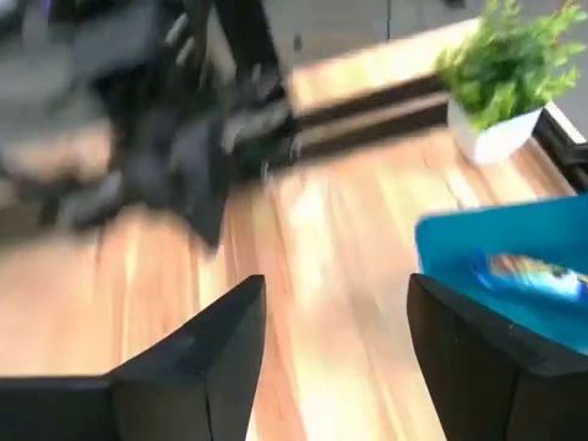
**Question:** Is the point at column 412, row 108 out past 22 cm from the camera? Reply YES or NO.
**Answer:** YES

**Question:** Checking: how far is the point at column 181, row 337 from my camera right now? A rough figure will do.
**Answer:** 7 cm

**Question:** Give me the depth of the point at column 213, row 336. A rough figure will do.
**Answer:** 7 cm

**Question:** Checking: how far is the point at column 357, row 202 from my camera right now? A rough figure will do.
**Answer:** 45 cm

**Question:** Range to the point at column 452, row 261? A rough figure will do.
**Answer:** 37 cm

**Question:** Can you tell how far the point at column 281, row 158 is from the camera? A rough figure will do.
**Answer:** 49 cm

